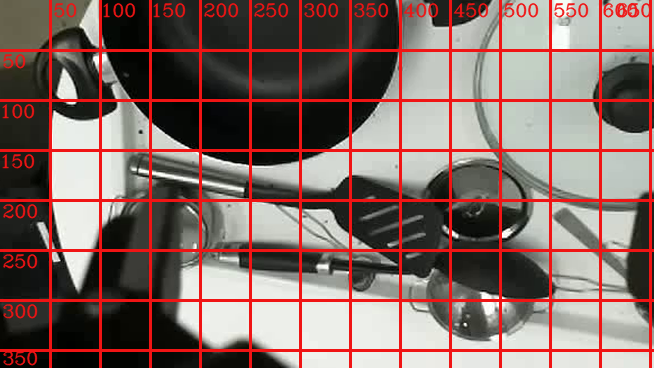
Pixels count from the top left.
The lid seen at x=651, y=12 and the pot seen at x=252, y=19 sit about 34.0 centimeters from each other.
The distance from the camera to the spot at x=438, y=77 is 77.0 centimeters.
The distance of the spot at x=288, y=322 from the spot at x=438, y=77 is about 35.8 centimeters.
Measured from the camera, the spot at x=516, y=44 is 73.5 centimeters away.
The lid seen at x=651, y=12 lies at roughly 70.2 centimeters from the camera.
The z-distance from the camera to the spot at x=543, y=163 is 79.5 centimeters.
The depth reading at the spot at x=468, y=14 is 60.5 centimeters.
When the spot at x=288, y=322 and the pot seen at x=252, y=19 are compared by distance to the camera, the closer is the pot seen at x=252, y=19.
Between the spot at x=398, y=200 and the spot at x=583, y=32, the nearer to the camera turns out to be the spot at x=583, y=32.
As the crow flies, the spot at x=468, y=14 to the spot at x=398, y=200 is 27.1 centimeters.
